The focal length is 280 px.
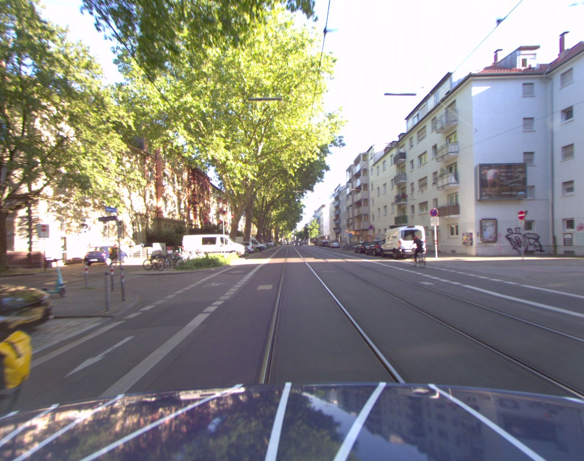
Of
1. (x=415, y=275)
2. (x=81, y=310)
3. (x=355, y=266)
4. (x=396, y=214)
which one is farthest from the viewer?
(x=396, y=214)

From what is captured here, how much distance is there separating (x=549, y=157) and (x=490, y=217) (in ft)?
21.6

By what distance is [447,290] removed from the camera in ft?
28.8

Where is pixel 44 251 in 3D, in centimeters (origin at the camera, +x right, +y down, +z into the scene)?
(-1728, 149, 1918)

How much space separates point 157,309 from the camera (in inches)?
301

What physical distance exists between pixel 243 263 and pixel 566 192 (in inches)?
982

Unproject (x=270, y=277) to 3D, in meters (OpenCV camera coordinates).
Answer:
(-0.99, 2.17, 12.51)

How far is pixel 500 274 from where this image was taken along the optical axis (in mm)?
12296

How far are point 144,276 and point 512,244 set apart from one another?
2668 centimetres

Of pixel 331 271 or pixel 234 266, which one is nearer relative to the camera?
pixel 331 271

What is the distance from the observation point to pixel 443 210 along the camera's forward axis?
2556cm

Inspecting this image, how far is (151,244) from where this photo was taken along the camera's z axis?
32.3 meters

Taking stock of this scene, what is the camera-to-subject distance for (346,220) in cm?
7137

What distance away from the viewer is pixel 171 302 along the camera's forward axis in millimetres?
8401

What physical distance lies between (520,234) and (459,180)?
6.26 m

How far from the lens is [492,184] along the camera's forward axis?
22.1m

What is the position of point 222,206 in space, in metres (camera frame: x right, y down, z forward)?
(-18.10, -6.15, 72.61)

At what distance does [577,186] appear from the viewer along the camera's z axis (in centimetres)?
2037

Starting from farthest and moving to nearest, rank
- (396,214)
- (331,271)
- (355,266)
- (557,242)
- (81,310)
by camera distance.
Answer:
1. (396,214)
2. (557,242)
3. (355,266)
4. (331,271)
5. (81,310)

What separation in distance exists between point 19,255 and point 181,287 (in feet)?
53.7

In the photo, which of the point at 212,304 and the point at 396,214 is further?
the point at 396,214

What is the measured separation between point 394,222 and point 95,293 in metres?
36.4

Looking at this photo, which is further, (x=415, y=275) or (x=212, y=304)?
(x=415, y=275)
